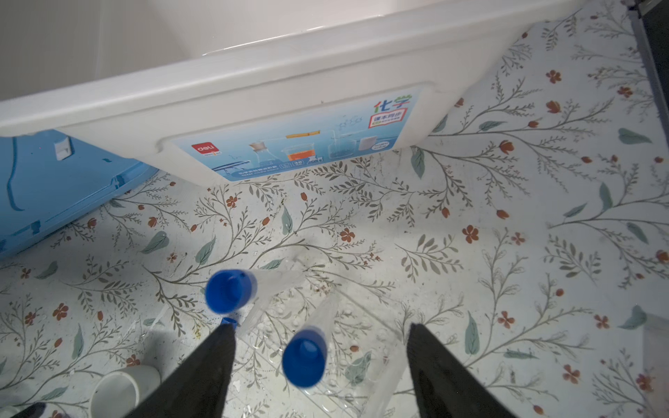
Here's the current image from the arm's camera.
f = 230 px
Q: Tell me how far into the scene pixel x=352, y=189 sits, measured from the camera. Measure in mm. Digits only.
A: 265
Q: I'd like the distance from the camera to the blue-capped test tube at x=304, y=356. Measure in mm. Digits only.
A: 82
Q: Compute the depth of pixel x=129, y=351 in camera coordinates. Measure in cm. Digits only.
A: 24.3
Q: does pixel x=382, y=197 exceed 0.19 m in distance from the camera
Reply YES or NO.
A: YES.
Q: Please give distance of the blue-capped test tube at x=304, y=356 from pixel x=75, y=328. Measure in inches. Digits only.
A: 12.6
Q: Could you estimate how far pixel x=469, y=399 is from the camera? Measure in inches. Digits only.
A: 2.4
